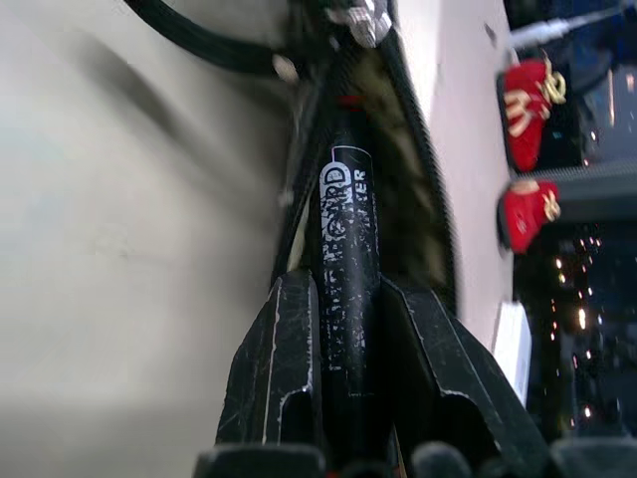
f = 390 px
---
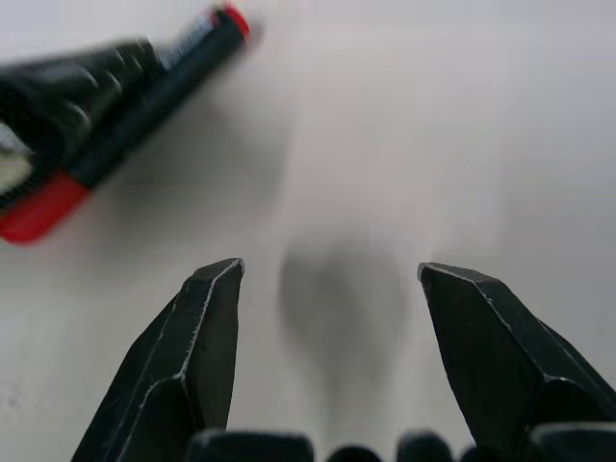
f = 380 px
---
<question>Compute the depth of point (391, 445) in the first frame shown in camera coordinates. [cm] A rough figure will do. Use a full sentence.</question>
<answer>Point (391, 445) in the first frame shown lies at roughly 7 centimeters from the camera.</answer>
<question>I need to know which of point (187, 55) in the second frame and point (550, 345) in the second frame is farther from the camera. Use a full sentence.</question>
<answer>Of the two, point (187, 55) in the second frame and point (550, 345) in the second frame, the farther is point (187, 55) in the second frame.</answer>
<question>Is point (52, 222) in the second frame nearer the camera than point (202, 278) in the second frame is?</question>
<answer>No</answer>
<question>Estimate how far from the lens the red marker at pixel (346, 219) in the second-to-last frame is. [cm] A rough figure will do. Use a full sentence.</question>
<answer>Measured from the camera, the red marker at pixel (346, 219) in the second-to-last frame is 10 centimeters away.</answer>
